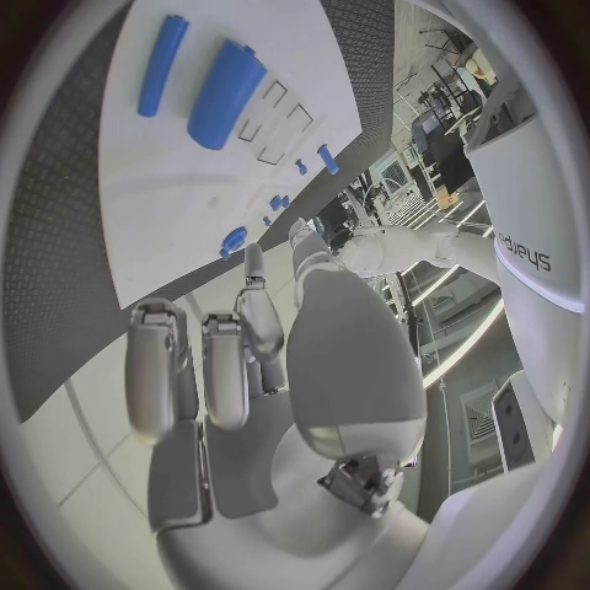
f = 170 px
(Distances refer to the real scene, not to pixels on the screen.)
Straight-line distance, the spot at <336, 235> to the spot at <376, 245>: 1.425 metres.
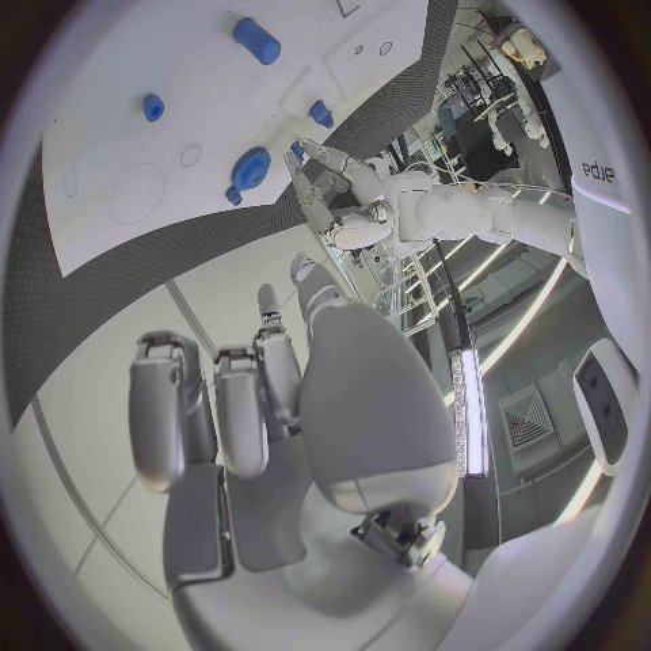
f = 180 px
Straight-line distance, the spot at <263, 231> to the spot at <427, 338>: 3.304 metres.
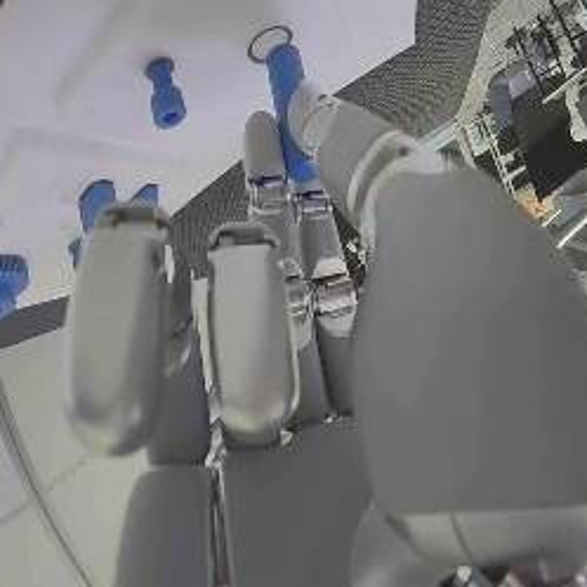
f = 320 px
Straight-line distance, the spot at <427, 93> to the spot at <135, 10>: 0.326 metres.
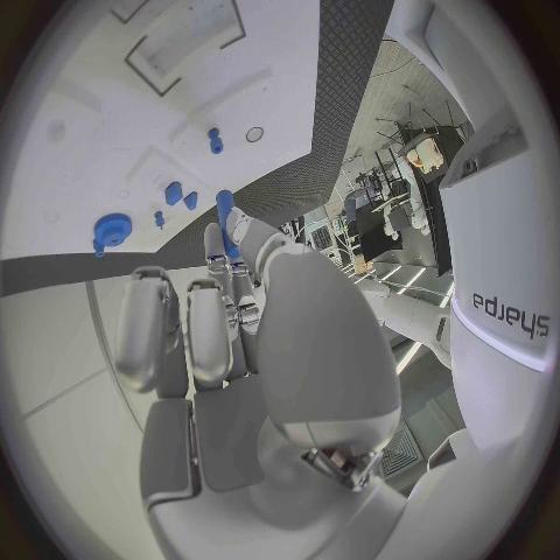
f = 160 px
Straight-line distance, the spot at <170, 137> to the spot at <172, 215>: 0.143 metres.
